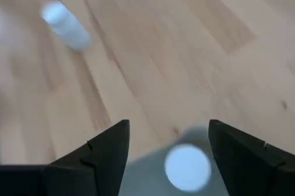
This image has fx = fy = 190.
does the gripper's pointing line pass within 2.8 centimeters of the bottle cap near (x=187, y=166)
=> no
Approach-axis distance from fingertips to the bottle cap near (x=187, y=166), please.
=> around 28 millimeters
